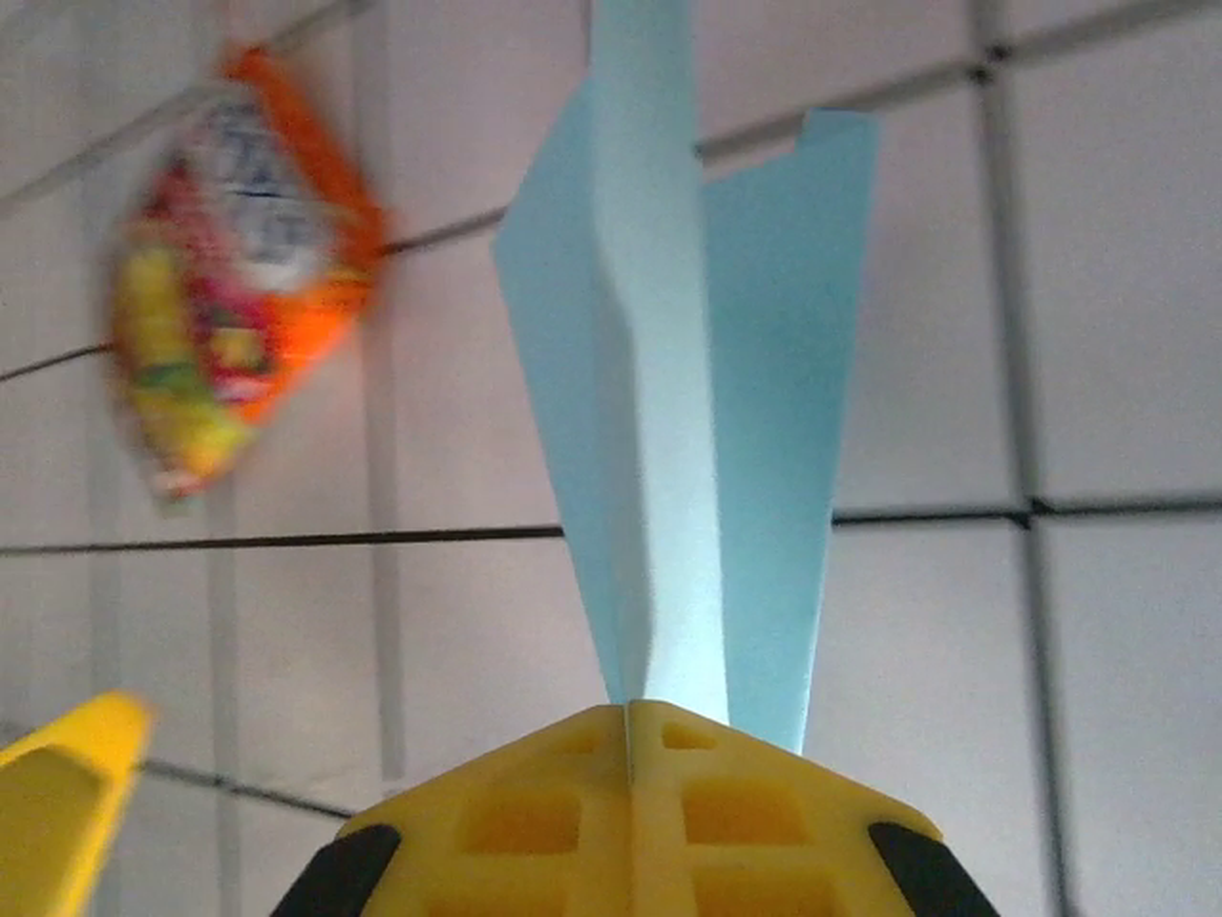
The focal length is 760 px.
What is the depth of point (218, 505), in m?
0.32
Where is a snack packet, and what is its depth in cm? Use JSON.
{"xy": [252, 237], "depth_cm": 26.0}
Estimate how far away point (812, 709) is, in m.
0.18
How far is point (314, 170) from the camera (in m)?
0.26
